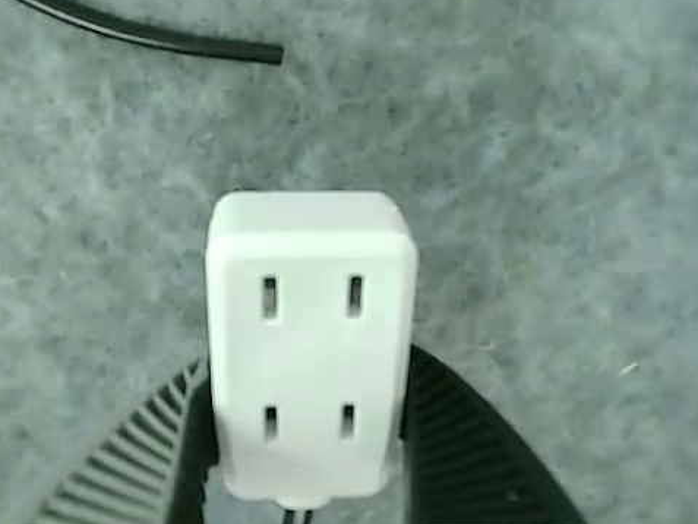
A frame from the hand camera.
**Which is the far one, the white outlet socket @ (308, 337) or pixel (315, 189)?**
Looks like pixel (315, 189).

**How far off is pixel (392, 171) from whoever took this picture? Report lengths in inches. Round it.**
The depth is 5 inches.

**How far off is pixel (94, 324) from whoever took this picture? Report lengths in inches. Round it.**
That's 5 inches.

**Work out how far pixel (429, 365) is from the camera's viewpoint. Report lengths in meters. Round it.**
Approximately 0.12 meters.

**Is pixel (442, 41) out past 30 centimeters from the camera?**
No.

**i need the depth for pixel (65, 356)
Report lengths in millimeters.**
Roughly 136 millimeters.

